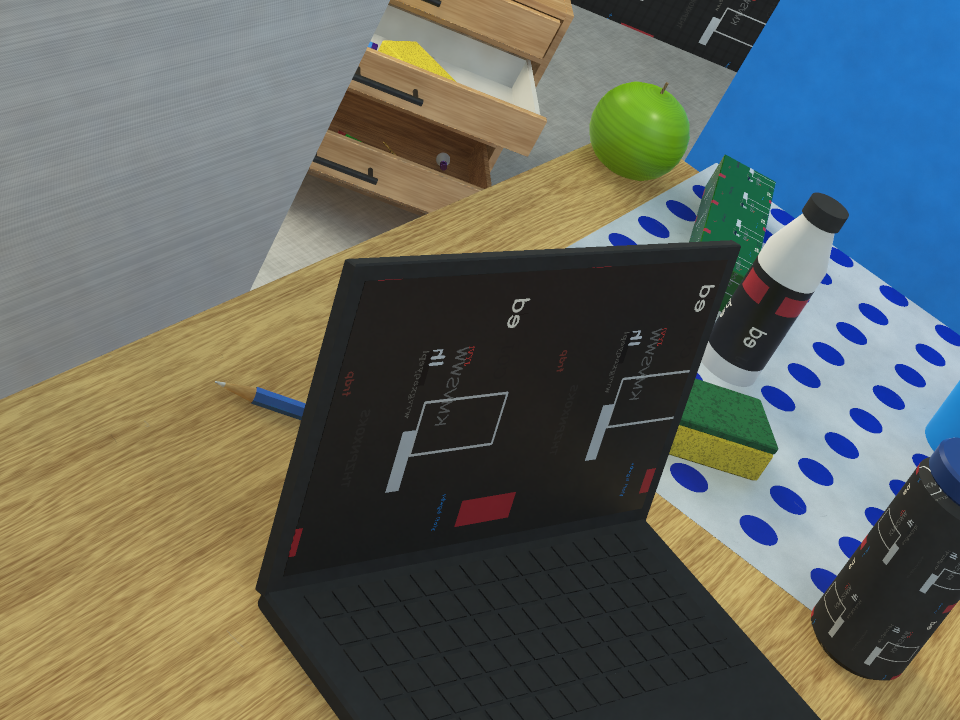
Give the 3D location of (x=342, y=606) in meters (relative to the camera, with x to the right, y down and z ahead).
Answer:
(-0.072, 0.129, 1.072)

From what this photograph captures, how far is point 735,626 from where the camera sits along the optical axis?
1220 mm

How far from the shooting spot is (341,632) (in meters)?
1.054

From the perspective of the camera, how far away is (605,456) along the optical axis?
1.206 m

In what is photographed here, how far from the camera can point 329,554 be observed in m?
1.073

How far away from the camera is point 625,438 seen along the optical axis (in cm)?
121.2

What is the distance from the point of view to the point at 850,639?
1.243m

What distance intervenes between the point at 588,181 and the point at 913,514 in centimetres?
52.6

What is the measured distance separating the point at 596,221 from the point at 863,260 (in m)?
0.495

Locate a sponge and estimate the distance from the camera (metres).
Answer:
[725,431], 1.358 metres

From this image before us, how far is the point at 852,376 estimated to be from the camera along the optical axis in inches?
62.22

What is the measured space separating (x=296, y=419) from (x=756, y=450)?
1.106 feet

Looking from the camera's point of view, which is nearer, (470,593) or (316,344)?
(470,593)

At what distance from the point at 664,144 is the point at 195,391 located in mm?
582

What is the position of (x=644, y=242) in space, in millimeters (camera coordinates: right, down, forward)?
(129, -92, 1602)

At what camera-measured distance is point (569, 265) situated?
43.31 inches

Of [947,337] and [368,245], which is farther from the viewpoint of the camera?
[947,337]

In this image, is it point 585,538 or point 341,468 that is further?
point 585,538
